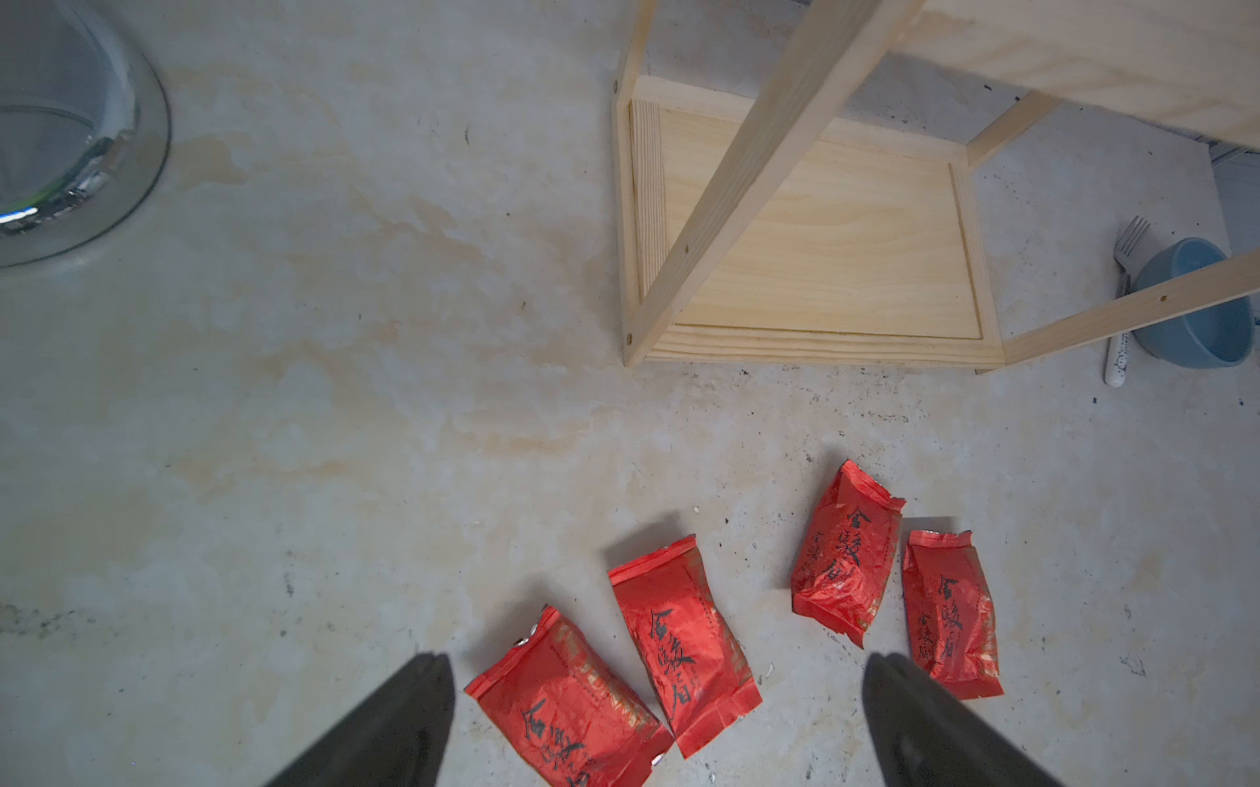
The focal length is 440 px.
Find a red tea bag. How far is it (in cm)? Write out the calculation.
Location: (846, 555)
Edges: (823, 624), (874, 481)
Apparent size = √((874 - 823)² + (624 - 481)²) = 152 px
True size ≈ 9.3 cm
Distance from the camera = focal length · true size / apparent size = 440 · 9.3 / 152 = 26.9 cm
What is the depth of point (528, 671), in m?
0.219
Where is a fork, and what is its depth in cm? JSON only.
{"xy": [1126, 244], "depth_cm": 44.4}
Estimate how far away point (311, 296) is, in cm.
23.5
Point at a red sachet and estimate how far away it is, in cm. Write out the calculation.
Location: (689, 648)
Edges: (644, 664), (729, 629)
Apparent size = √((729 - 644)² + (664 - 629)²) = 92 px
True size ≈ 5.1 cm
Distance from the camera = focal length · true size / apparent size = 440 · 5.1 / 92 = 24.4 cm
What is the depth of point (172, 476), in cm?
20.6
